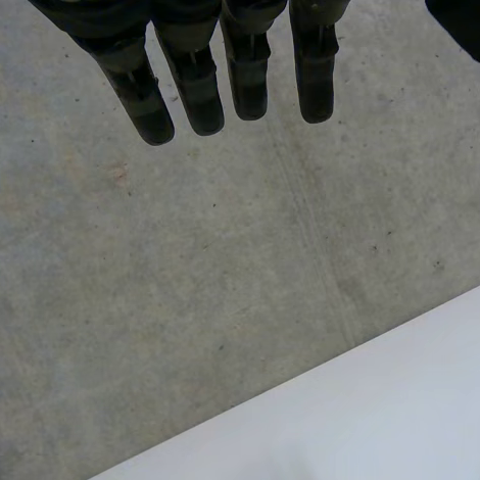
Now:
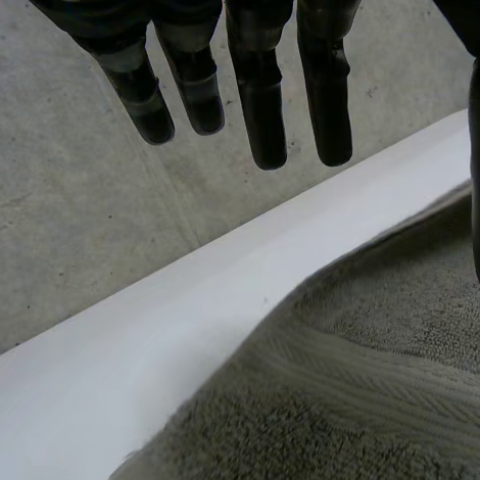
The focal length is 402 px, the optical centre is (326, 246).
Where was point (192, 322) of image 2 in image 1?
[356, 436]
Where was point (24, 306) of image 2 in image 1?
[239, 381]
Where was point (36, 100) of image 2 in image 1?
[262, 242]
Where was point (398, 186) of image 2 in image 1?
out of view
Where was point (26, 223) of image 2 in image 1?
[247, 325]
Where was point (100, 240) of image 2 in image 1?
[289, 338]
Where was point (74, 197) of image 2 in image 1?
[276, 307]
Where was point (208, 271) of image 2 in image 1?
[365, 381]
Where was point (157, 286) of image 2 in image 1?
[326, 383]
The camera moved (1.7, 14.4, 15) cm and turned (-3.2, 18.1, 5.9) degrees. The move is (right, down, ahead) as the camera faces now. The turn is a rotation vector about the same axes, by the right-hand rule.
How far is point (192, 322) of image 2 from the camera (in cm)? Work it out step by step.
In image 1: (356, 436)
Lens distortion: small
With the camera's turn undone = (356, 436) rotated by (3.2, -18.1, -5.9) degrees = (247, 415)
Parallax in y = 415 - 322 = 93 px
Pixels from centre = 415 - 246 = 169 px
Depth = (focal length * move down - pixels from centre * move ahead) / parallax = (402 * 14.4 - 169 * 15) / 93 = (5788.8 - 2535) / 93 = 3253.8 / 93 = 35.0 cm
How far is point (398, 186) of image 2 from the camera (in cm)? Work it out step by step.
In image 1: out of view, so can't triangulate
Depth by eye ≈ 50.5 cm
